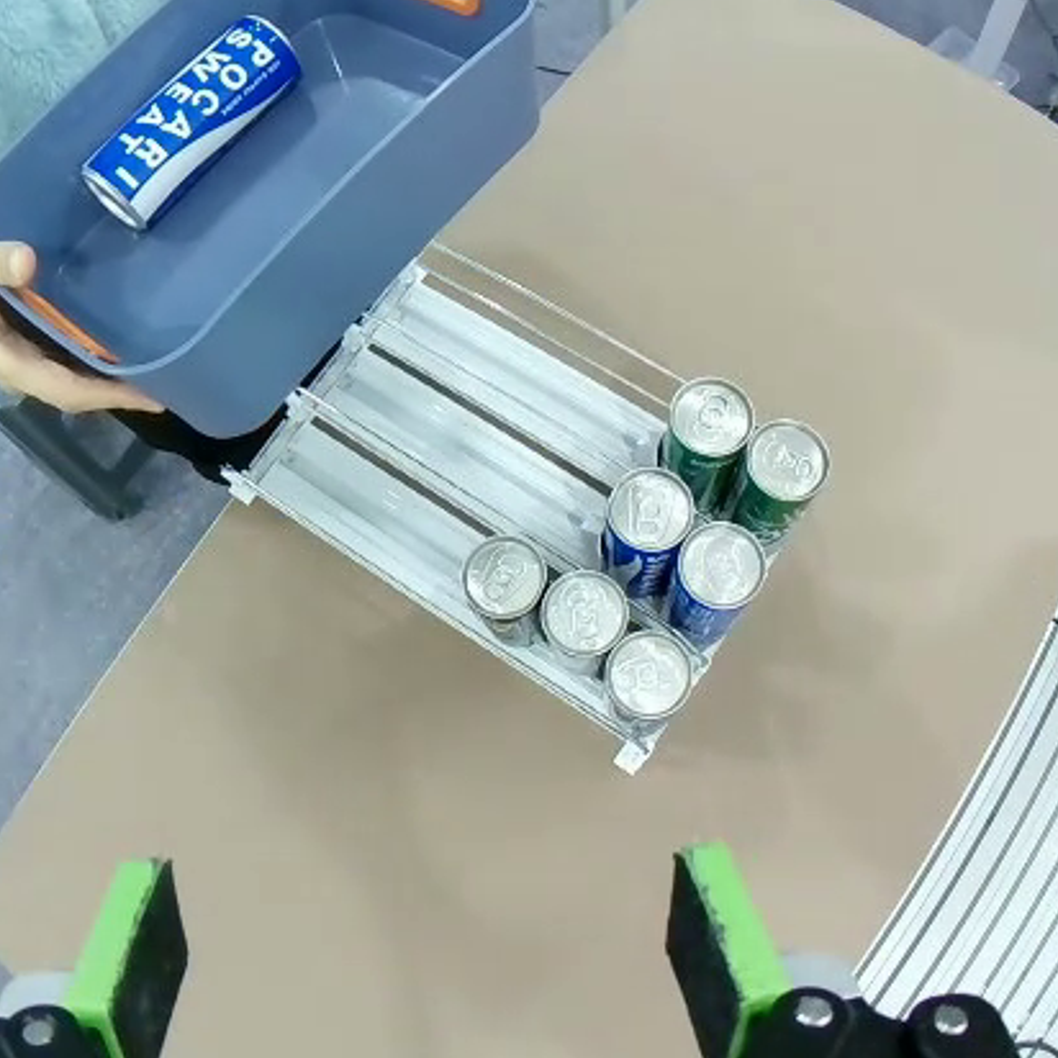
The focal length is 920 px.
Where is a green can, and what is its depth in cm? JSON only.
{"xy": [712, 414], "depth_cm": 53.4}
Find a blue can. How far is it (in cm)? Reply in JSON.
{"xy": [245, 73], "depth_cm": 45.0}
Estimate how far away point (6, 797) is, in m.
1.653
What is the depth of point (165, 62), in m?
0.453
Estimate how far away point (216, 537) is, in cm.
72.5
